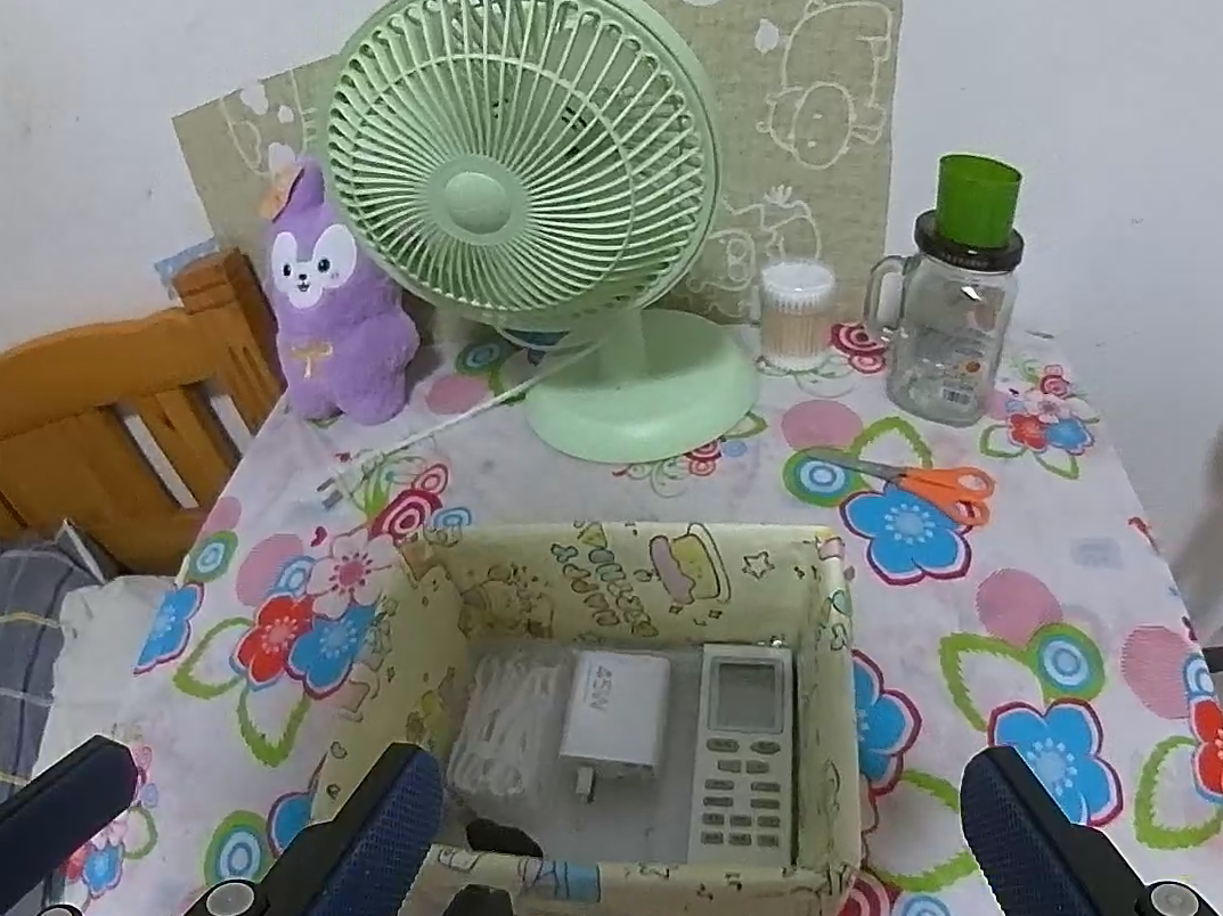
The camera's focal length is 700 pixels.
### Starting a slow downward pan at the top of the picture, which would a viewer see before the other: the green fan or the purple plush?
the green fan

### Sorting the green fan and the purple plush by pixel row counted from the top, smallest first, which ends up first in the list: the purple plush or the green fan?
the green fan

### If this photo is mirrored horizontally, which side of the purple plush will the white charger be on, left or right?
left

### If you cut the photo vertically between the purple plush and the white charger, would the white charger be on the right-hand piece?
yes

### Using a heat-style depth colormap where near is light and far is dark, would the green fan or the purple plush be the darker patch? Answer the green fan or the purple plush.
the purple plush

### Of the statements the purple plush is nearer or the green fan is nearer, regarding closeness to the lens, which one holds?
the green fan is nearer

